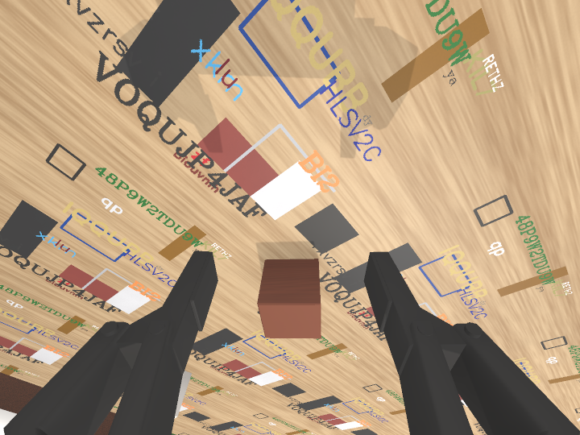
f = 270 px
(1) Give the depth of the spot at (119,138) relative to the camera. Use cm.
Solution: 16.7
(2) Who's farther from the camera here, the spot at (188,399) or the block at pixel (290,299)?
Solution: spot at (188,399)
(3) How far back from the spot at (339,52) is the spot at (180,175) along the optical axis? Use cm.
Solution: 4.6
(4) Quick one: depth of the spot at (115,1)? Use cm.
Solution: 12.6
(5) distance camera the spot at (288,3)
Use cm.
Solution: 12.4
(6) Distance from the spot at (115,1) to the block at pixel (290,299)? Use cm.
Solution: 19.2
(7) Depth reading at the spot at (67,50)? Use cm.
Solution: 14.0
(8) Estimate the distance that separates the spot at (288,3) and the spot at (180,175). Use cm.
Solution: 11.7
